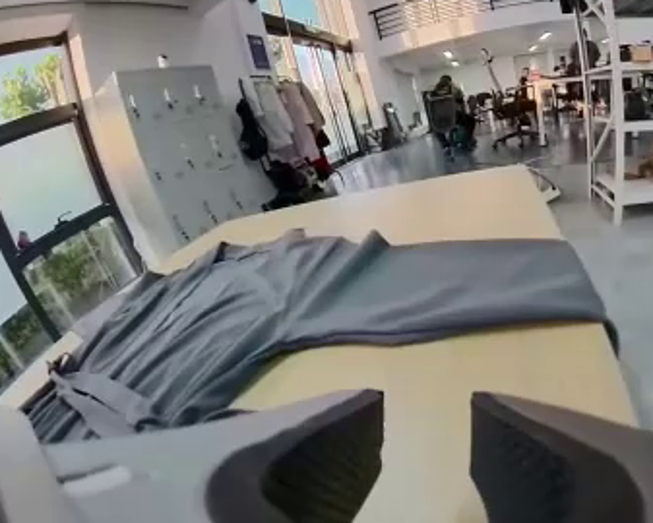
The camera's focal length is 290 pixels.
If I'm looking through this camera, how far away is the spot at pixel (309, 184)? 356.1 centimeters
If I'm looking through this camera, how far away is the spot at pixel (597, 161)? 157.0 centimeters
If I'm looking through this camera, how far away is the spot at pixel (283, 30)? 411.0 centimeters
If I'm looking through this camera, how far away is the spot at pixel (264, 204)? 333.4 centimeters
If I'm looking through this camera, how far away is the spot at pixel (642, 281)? 86.4 centimeters
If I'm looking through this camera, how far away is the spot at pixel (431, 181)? 63.8 centimeters
